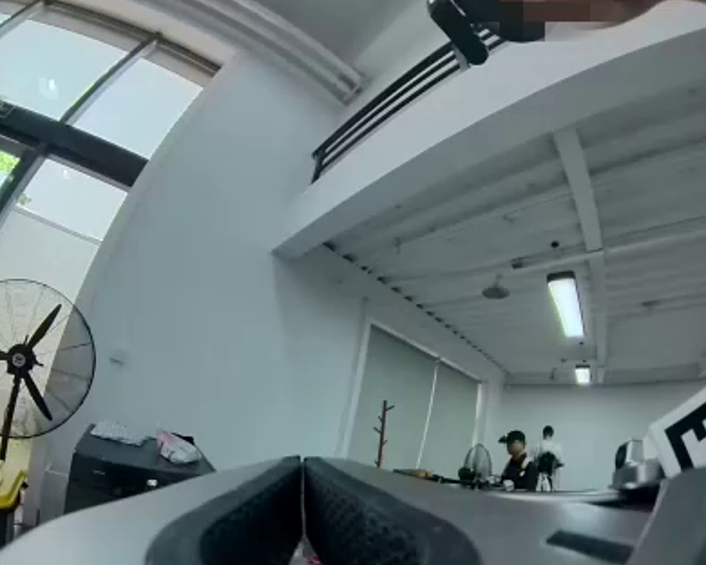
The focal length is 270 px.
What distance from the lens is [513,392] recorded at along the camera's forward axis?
5091 millimetres

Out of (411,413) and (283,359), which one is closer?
(283,359)

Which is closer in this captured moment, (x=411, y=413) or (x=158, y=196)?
(x=158, y=196)

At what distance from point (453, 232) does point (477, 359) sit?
324.4 centimetres

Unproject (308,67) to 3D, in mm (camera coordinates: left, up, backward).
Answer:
(433, 2664, -2951)

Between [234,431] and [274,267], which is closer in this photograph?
[234,431]

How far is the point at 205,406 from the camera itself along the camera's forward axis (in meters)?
1.570

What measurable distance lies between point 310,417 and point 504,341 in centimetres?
319.8

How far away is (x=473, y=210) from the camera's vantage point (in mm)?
1892

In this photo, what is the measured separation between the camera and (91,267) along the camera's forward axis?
1.253 m

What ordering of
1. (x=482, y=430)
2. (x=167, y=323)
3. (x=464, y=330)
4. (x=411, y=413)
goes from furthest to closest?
(x=482, y=430) → (x=464, y=330) → (x=411, y=413) → (x=167, y=323)

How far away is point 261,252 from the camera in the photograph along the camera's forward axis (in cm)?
215.1

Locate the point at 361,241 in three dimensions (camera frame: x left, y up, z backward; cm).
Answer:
(-7.5, 35.9, -242.9)

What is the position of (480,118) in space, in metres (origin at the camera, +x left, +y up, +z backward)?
(-0.549, 0.687, -1.064)

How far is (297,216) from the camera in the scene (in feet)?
6.776

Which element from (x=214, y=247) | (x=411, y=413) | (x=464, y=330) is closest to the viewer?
(x=214, y=247)

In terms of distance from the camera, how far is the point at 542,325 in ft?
10.455

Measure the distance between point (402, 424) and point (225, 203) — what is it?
3139 millimetres

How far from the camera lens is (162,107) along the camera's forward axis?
6.770ft

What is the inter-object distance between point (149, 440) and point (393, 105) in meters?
2.921

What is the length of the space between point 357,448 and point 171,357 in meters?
2.085

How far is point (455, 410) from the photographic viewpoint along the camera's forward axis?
4126 mm

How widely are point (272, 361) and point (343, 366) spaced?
2.471 ft
